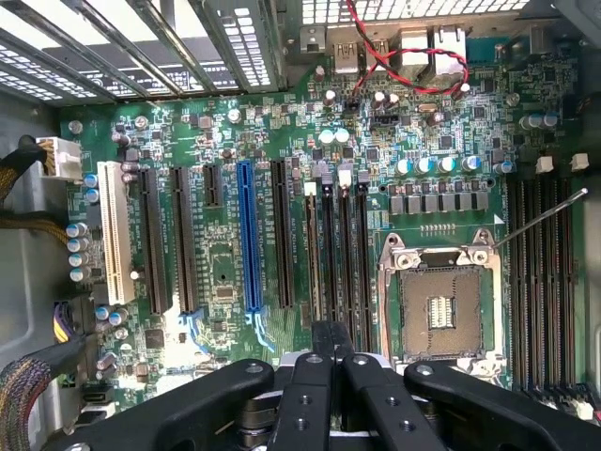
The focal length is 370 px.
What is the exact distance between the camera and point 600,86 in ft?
0.693

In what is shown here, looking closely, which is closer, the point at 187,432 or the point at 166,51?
the point at 187,432

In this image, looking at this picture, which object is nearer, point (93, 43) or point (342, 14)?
point (342, 14)

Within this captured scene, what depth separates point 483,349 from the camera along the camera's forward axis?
231mm

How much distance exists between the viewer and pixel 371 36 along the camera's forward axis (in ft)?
0.662

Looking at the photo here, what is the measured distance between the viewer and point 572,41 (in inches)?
8.62

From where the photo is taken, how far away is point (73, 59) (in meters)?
0.232

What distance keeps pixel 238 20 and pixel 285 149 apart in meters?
0.096

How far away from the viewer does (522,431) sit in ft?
0.255

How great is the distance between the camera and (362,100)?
0.226 m

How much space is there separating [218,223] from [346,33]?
132 millimetres

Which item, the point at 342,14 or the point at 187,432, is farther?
the point at 342,14

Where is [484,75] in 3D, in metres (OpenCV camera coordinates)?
(0.113, -0.095, 0.225)

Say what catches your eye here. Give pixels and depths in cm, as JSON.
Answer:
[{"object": "green motherboard", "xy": [217, 272], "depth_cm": 23.5}, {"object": "ram", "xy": [311, 254], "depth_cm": 23.0}, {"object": "bare processor socket", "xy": [439, 315], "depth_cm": 23.2}]

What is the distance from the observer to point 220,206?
9.06 inches

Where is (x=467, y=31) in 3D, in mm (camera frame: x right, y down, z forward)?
(92, -109, 200)

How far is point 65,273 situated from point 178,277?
0.074m

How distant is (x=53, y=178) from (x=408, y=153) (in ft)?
0.717
